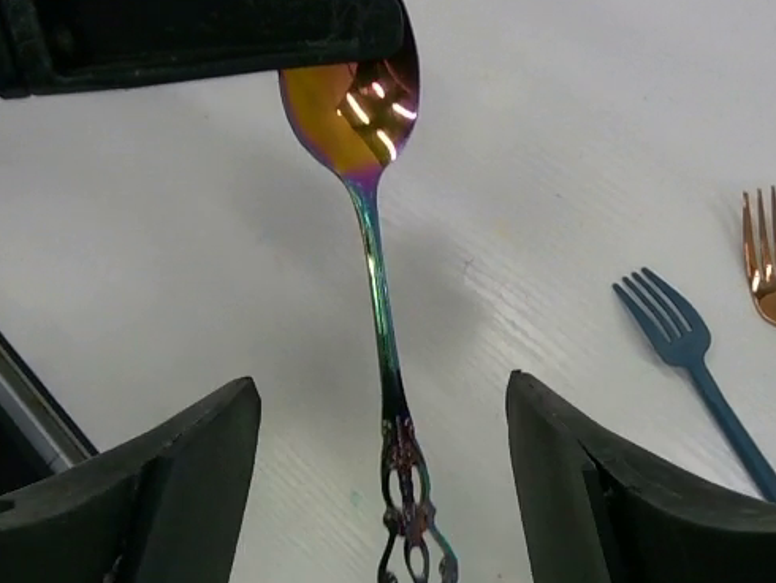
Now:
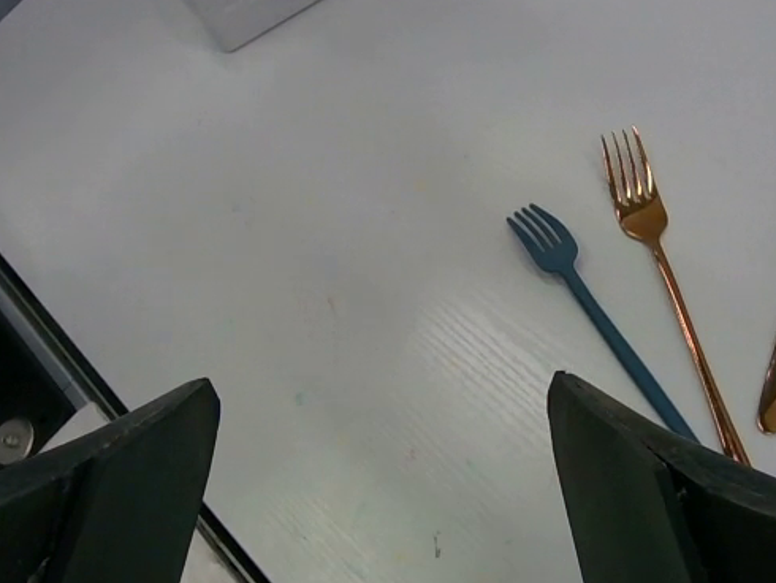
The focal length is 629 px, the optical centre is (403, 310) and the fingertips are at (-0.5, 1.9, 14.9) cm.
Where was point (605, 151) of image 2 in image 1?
[746, 211]
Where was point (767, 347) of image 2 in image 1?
out of view
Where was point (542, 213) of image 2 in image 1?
[661, 284]
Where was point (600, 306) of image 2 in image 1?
[734, 411]
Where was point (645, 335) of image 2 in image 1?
out of view
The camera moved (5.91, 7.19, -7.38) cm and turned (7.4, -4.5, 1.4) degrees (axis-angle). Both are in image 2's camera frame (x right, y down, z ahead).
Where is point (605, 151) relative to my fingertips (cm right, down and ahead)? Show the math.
Same point in image 1: (746, 211)
Lens distortion: small
With the camera's turn undone = (746, 211) rotated by (-7.4, 4.5, -1.4) degrees = (806, 281)
Shift in x = 806 - 605 = 201 px
Pixels from centre = 806 - 403 = 403 px
Depth = (focal length * move right - pixels from centre * move ahead) / shift = (629 * 5.91 - 403 * (-7.38)) / 201 = (3717.39 - (-2974.14)) / 201 = 6691.53 / 201 = 33.3 cm
Right of the camera = (x - centre x) * depth / focal length = (605 - 403) * 33.3 / 629 = 10.7 cm
Down from the camera = (y - centre y) * depth / focal length = (151 - 310) * 33.3 / 629 = -8.4 cm
Offset = (right, down, depth) - fingertips = (10.7, -8.4, 33.3) - (-0.5, 1.9, 14.9) = (11.2, -10.3, 18.4) cm
Would the fingertips close on that exact spot? no
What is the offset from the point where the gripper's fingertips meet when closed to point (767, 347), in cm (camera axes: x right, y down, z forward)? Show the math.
Same point in image 1: out of view, so can't triangulate
Estimated depth: about 28.6 cm
Right of the camera: about 16.7 cm
Down from the camera: about 1.7 cm
Offset = (right, down, depth) - fingertips = (16.7, 1.7, 28.6) - (-0.5, 1.9, 14.9) = (17.2, -0.2, 13.7) cm
Would the fingertips close on that exact spot? no
